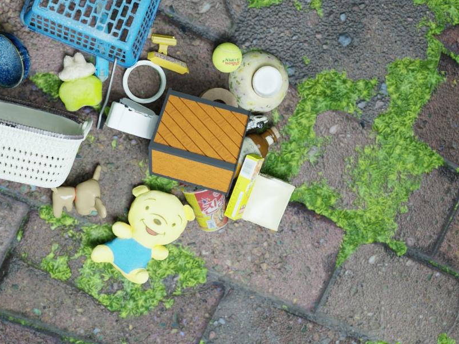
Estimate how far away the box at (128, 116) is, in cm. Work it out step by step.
Edge pixels: (109, 109), (156, 125)
Real size ≈ 10.4 cm
Apparent size = sqrt((156 - 109)^2 + (125 - 109)^2) = 50 px
Focal length ≈ 520 px
Distance = focal length * real size / apparent size = 520 * 10.4 / 50 = 108.2 cm
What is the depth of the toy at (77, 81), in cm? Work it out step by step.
Edge pixels: (78, 51), (78, 110)
Real size ≈ 12.3 cm
Apparent size = 110 - 51 = 59 px
Distance = focal length * real size / apparent size = 520 * 12.3 / 59 = 108.4 cm
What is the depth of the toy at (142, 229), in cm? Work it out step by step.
Edge pixels: (175, 196), (123, 275)
Real size ≈ 21.1 cm
Apparent size = sqrt((175 - 123)^2 + (275 - 196)^2) = 95 px
Distance = focal length * real size / apparent size = 520 * 21.1 / 95 = 115.5 cm
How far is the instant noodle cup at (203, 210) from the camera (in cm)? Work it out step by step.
Edge pixels: (190, 185), (214, 231)
Real size ≈ 11.7 cm
Apparent size = sqrt((214 - 190)^2 + (231 - 185)^2) = 52 px
Distance = focal length * real size / apparent size = 520 * 11.7 / 52 = 117.0 cm
